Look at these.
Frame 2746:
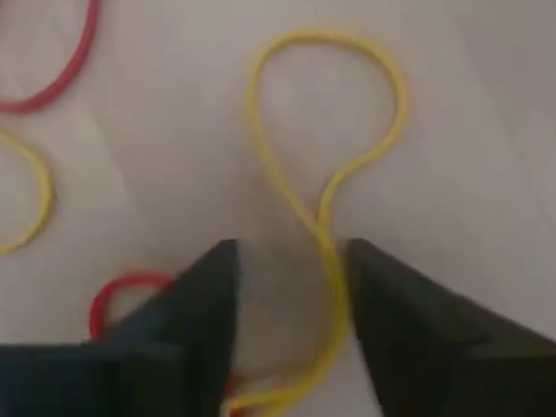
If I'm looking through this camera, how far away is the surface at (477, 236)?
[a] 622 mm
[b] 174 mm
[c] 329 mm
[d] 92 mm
d
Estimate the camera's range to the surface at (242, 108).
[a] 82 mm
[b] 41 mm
a
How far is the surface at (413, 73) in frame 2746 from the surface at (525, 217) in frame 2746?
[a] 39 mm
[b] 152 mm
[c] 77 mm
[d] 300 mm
a
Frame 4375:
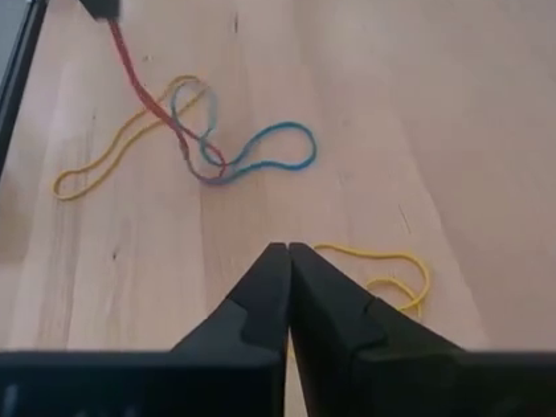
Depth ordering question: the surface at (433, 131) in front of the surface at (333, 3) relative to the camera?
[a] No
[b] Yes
b
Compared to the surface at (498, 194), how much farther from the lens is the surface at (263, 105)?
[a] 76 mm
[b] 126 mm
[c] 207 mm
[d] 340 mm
a
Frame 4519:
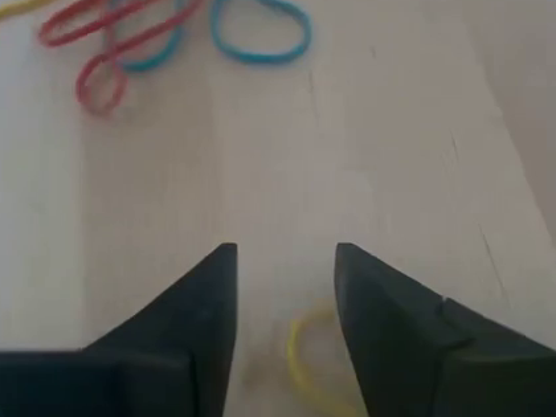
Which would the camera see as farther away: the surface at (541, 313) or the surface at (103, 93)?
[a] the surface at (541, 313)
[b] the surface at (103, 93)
b
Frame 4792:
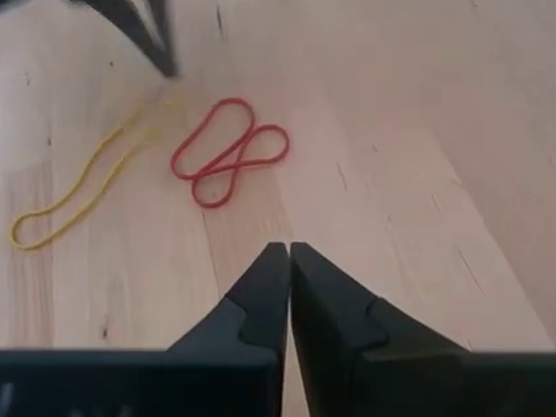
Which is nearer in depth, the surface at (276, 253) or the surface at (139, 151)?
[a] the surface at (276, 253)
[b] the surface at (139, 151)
a
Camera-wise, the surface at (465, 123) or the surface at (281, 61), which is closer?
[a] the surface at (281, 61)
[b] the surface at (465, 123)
b
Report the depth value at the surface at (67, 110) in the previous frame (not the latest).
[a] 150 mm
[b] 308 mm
a
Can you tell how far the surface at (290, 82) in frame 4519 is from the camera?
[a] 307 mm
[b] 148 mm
b
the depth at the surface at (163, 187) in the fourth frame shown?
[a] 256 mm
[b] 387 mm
a
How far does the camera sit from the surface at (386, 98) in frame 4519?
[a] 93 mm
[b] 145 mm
b
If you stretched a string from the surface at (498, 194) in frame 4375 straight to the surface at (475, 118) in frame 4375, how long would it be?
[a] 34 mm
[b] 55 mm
b
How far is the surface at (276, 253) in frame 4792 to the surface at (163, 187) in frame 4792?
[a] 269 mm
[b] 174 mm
b
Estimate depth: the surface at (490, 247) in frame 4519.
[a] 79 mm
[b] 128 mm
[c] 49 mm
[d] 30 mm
b
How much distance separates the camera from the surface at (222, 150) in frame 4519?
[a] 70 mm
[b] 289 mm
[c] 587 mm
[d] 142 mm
d
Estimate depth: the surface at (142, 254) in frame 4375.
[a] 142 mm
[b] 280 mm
b
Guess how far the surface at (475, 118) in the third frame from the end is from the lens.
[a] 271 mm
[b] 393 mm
a
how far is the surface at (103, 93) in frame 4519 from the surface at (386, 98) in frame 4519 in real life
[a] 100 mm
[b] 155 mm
a
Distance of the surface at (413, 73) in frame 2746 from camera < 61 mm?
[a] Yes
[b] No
b
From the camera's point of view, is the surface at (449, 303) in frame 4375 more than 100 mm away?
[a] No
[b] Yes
b
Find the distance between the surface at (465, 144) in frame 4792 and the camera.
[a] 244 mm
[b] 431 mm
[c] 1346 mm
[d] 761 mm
a
